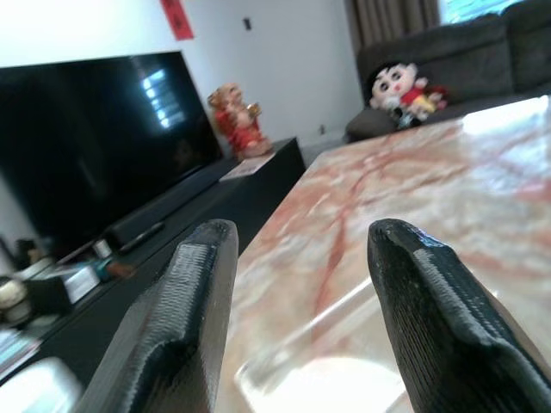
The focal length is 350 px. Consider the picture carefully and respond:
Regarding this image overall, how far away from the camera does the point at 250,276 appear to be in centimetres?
43.9

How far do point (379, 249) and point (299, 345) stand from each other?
231 millimetres

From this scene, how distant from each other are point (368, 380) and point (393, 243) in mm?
202

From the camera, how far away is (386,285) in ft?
0.299

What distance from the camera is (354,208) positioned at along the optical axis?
1.689 ft

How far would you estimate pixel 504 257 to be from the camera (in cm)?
30.9

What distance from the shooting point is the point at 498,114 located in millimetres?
688

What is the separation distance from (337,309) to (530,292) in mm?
154

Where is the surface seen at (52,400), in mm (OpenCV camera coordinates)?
(-85, 74, 131)

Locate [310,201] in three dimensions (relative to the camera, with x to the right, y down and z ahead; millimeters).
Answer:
(58, -6, 605)

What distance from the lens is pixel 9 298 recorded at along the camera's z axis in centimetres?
100.2

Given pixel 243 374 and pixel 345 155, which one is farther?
pixel 345 155

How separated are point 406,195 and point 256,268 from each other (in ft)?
0.768

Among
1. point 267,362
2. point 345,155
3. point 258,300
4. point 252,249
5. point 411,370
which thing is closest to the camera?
point 411,370

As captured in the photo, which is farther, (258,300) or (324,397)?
(258,300)

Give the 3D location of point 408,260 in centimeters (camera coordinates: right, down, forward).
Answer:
(2.8, 1.2, 7.4)

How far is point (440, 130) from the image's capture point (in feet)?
2.373

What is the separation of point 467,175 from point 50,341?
37.10 inches

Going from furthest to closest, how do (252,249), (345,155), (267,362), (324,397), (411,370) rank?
1. (345,155)
2. (252,249)
3. (267,362)
4. (324,397)
5. (411,370)

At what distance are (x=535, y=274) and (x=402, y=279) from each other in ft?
0.898

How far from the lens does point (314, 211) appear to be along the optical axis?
1.828ft

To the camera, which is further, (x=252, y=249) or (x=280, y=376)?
(x=252, y=249)

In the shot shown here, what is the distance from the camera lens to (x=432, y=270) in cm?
6.8
